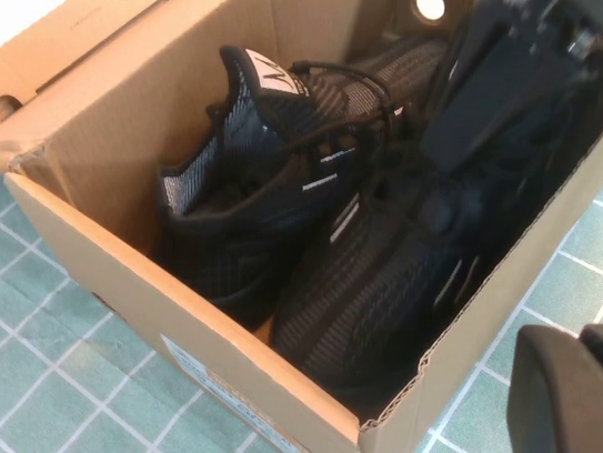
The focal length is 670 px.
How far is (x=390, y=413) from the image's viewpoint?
234 mm

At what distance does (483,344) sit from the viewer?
0.351m

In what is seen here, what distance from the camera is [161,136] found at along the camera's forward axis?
1.293 ft

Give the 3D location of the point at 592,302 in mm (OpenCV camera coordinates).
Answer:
(169, 44, 390)

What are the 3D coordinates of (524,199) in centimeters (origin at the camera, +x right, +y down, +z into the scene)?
(10.1, -1.2, 30.5)

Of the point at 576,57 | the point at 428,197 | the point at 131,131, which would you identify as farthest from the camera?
the point at 131,131

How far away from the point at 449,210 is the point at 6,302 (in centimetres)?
28.7

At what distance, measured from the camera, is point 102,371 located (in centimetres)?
39.1

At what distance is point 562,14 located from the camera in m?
0.247

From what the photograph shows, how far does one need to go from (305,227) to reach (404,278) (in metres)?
0.095

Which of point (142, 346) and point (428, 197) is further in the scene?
point (142, 346)

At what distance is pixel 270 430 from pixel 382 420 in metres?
0.097

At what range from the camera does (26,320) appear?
41.6 centimetres

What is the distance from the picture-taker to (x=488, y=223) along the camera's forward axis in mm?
302

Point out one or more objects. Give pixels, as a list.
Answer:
- box (502,304)

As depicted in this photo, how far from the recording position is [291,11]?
43.5cm

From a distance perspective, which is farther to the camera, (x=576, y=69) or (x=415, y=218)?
(x=415, y=218)
